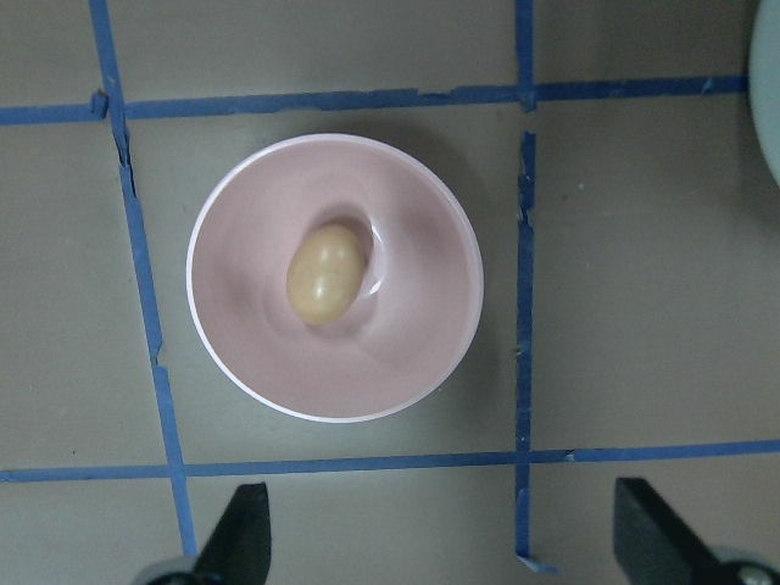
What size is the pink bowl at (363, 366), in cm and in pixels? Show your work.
Real size ≈ 14.9 cm
Edges: (187, 277), (482, 277)
Size in pixels = 482 - 187 = 295 px
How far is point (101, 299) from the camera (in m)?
0.359
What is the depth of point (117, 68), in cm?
32.2
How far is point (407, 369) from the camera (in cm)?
31.8
